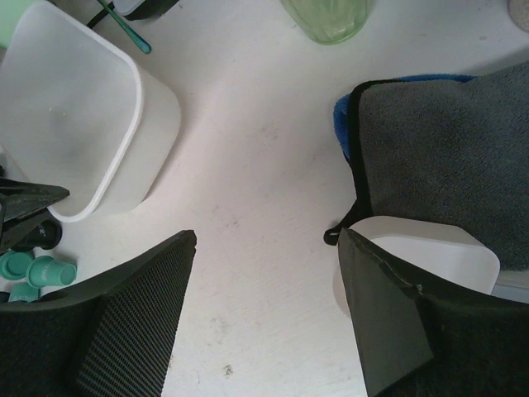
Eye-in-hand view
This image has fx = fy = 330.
**Which way is the grey cloth located at column 438, row 141, left or right of the gripper jaws? Tell me briefly.**
Right, that's it.

**How much further along its pointing direction must the tool tip go to reach the level of the grey cloth located at column 438, row 141? Tell me briefly.**
About 7.5cm along the axis.

